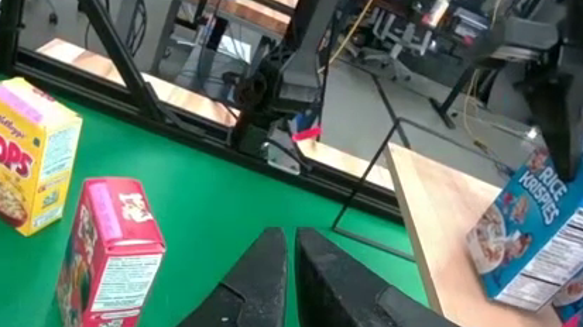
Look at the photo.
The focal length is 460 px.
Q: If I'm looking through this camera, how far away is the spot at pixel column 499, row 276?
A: 14.6 inches.
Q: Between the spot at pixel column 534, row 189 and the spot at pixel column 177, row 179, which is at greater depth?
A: The spot at pixel column 177, row 179.
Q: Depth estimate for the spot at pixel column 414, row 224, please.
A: 16.7 inches.
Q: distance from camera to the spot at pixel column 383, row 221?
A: 27.9 inches.
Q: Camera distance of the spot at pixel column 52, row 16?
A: 83.0 inches.
